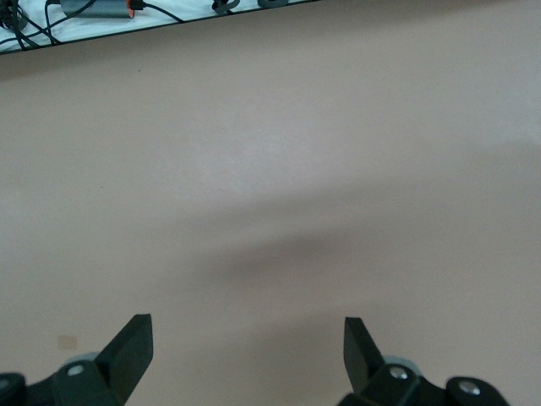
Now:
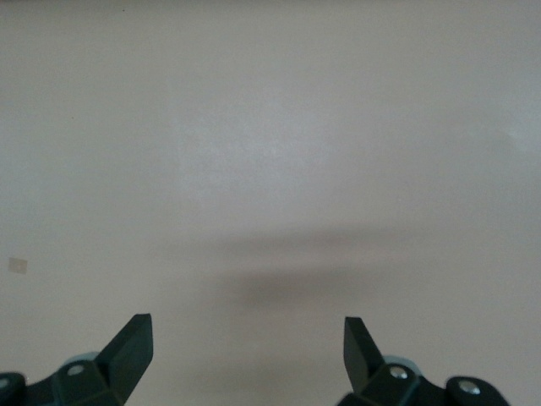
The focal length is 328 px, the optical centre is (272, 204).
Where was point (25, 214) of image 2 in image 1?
[68, 290]
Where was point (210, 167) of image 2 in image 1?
[250, 218]
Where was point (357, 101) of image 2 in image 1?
[389, 133]
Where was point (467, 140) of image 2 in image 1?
[501, 158]
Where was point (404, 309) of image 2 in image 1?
[457, 330]
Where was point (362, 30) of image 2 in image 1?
[385, 60]
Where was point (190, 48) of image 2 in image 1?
[214, 100]
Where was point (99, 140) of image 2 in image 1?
[133, 206]
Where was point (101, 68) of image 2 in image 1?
[124, 132]
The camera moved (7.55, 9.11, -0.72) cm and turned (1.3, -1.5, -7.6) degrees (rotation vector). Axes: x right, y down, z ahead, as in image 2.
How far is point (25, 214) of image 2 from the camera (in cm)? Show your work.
Same point in image 1: (68, 290)
Lens distortion: small
With the camera's turn undone = (68, 290) rotated by (-1.3, 1.5, 7.6) degrees = (69, 270)
Parallax in y = 270 - 214 = 56 px
Pixels from centre = 270 - 204 = 66 px
Depth = (focal length × move down - pixels from centre × move ahead) / parallax = (328 × 9.11 - 66 × (-0.72)) / 56 = (2988.08 - (-47.52)) / 56 = 3035.6 / 56 = 54.2 cm
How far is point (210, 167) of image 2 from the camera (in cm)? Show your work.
Same point in image 1: (250, 218)
Lens distortion: small
With the camera's turn undone = (250, 218) rotated by (-1.3, 1.5, 7.6) degrees = (256, 223)
Parallax in y = 223 - 167 = 56 px
Pixels from centre = 223 - 204 = 19 px
Depth = (focal length × move down - pixels from centre × move ahead) / parallax = (328 × 9.11 - 19 × (-0.72)) / 56 = (2988.08 - (-13.68)) / 56 = 3001.76 / 56 = 53.6 cm
